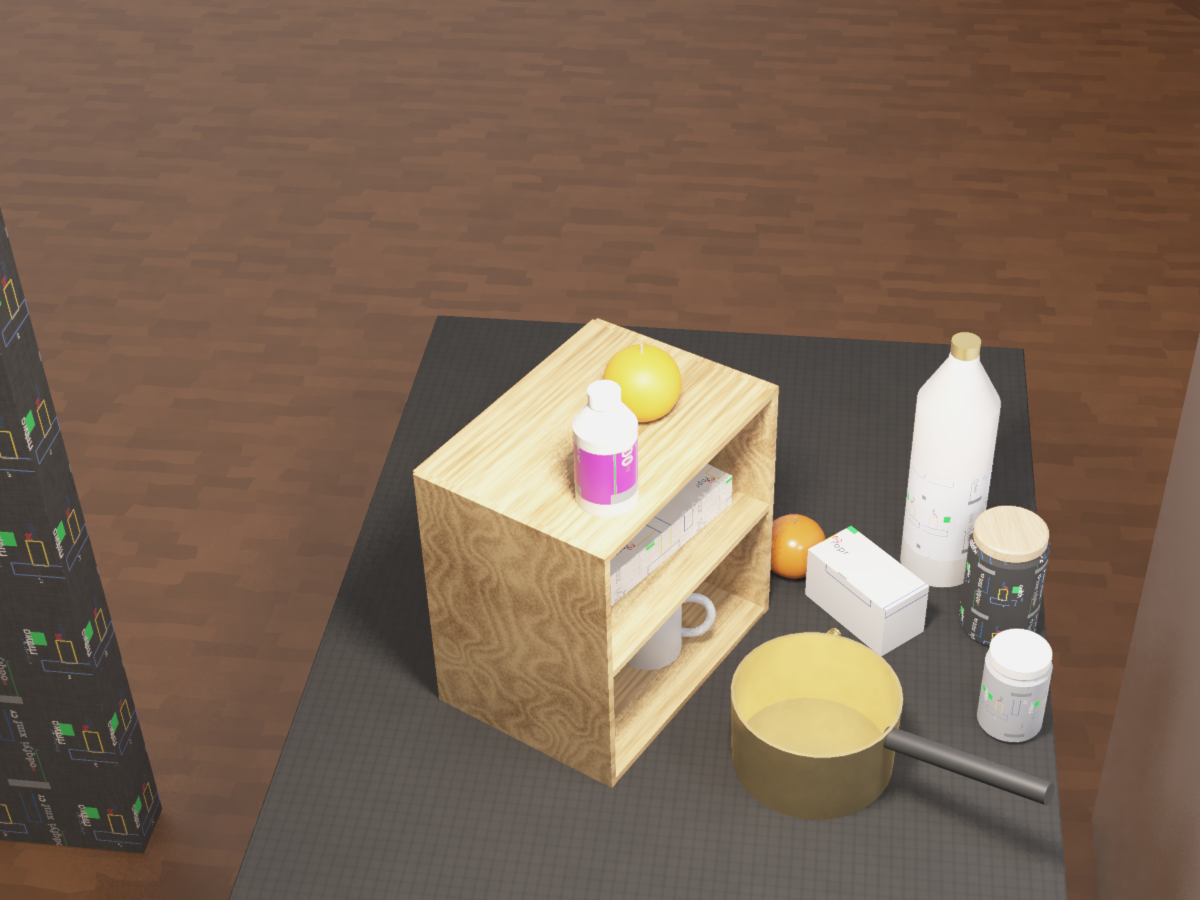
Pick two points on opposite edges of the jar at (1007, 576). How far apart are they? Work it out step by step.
Physical size: about 8.1 cm
Edges: (965, 571), (1043, 581)
Size in pixels = sqrt((1043 - 965)^2 + (581 - 571)^2) = 79 px
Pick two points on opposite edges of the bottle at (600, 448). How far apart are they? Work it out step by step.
Physical size: about 5.8 cm
Edges: (573, 449), (637, 447)
Size in pixels = sqrt((637 - 573)^2 + (449 - 447)^2) = 64 px
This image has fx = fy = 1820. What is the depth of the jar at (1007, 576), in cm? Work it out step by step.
Distance = focal length * physical size / size in pixels = 1820 * 8.1 / 79 = 186.6 cm
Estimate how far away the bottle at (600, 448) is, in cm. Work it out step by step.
Distance = focal length * physical size / size in pixels = 1820 * 5.8 / 64 = 164.9 cm
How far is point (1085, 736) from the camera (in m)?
3.127
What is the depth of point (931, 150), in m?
4.702
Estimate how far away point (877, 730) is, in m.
1.886
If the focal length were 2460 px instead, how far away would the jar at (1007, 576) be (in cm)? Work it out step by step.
Distance = focal length * physical size / size in pixels = 2460 * 8.1 / 79 = 252.2 cm
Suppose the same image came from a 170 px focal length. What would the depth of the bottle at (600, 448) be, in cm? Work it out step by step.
Distance = focal length * physical size / size in pixels = 170 * 5.8 / 64 = 15.4 cm
